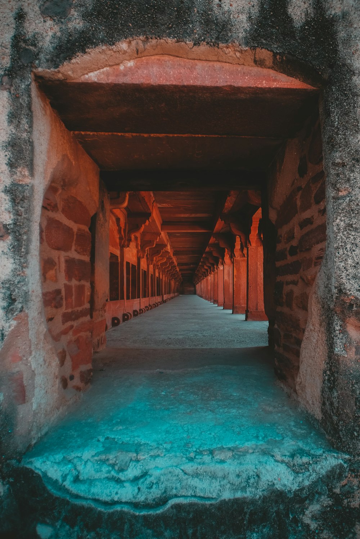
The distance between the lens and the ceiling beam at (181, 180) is 248 centimeters.
